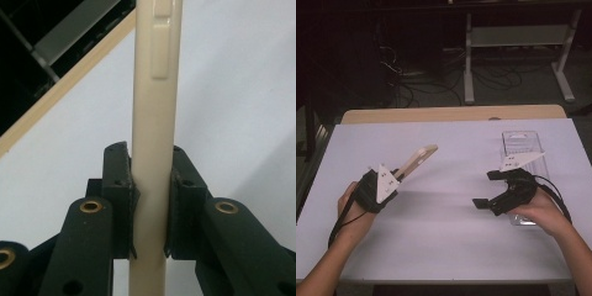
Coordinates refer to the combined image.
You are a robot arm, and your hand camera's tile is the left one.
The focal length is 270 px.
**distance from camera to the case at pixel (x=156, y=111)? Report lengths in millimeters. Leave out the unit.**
81

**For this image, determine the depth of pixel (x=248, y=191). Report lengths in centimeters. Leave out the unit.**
19.2

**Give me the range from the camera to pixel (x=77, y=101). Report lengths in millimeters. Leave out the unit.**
354

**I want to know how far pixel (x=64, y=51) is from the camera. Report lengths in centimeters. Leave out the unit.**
156.4

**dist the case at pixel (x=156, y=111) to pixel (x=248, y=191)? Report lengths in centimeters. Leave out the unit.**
13.6

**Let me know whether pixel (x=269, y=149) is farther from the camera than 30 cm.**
No

